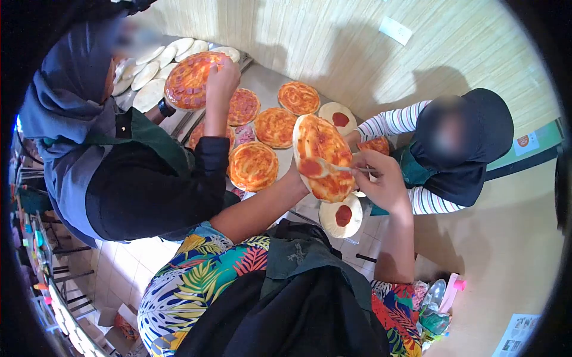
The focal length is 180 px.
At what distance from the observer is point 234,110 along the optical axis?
0.723 m

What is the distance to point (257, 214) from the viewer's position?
0.330m

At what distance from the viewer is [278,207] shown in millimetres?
336

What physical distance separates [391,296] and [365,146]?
2.411 feet

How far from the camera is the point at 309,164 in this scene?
12.13 inches

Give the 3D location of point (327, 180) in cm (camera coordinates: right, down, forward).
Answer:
(7.2, -1.3, 34.1)

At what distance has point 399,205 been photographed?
254 mm

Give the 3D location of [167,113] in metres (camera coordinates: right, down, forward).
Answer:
(-0.349, -0.213, 0.408)

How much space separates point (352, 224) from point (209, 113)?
2.246ft

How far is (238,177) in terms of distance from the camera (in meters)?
0.677

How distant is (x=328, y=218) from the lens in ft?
2.361

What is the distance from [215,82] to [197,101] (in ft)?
0.414

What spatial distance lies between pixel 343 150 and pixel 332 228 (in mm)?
415

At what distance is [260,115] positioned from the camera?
2.453 ft

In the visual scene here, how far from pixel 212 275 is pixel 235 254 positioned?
0.193ft

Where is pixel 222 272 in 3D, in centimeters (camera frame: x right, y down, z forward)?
(-8.0, 10.0, 19.0)

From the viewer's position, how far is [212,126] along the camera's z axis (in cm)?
31.1

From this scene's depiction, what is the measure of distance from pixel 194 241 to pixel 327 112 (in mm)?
755
